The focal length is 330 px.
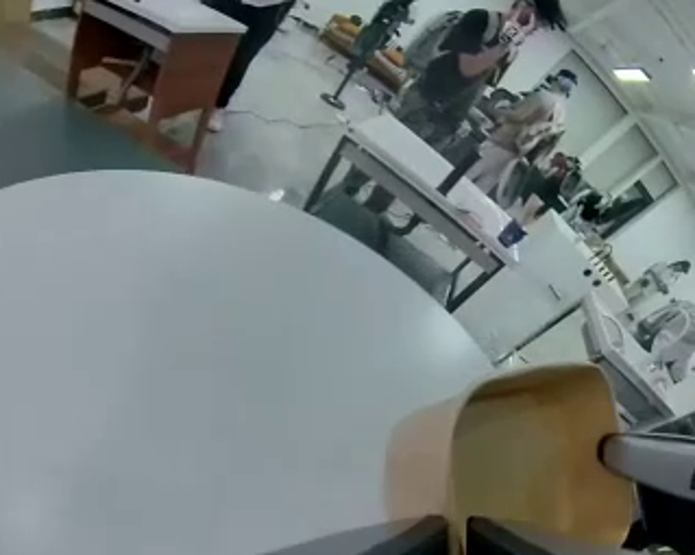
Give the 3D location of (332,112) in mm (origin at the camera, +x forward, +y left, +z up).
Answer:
(3430, 212, 1669)

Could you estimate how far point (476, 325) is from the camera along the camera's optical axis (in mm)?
2158

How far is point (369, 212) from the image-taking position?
4.841 feet

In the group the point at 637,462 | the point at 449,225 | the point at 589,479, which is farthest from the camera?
the point at 449,225

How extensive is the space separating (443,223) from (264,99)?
2479 millimetres

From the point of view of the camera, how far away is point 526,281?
324.8cm

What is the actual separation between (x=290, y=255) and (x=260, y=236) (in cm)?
2.7

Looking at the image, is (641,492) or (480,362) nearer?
(641,492)

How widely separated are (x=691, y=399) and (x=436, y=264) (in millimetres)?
1532

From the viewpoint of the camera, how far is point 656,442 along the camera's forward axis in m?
0.118

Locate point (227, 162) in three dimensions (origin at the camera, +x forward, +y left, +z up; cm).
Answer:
(205.1, 71.5, 68.5)

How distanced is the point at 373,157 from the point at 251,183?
1.152 meters

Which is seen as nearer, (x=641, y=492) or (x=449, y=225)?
(x=641, y=492)

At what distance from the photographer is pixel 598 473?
14.5 cm

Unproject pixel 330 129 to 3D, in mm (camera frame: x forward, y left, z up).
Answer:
(3092, 197, 1334)

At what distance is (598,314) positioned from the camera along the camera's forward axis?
4.103 ft

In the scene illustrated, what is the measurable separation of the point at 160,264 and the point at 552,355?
9.756ft

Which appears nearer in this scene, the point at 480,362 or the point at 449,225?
the point at 480,362

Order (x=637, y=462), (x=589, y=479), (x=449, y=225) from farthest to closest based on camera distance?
1. (x=449, y=225)
2. (x=589, y=479)
3. (x=637, y=462)

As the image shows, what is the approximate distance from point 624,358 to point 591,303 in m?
0.365

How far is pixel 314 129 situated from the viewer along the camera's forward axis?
115.51 inches

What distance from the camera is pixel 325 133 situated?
2.974 metres

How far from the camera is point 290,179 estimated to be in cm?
223.6
